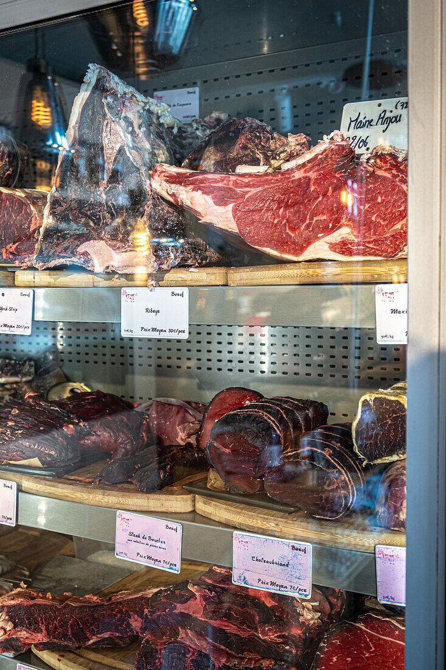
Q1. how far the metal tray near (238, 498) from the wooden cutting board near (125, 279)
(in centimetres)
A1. 29.8 centimetres.

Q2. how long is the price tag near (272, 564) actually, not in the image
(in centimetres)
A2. 8.7 centimetres.

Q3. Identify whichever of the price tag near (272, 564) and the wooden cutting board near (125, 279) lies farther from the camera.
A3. The wooden cutting board.

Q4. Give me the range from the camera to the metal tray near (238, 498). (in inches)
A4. 36.8 inches.

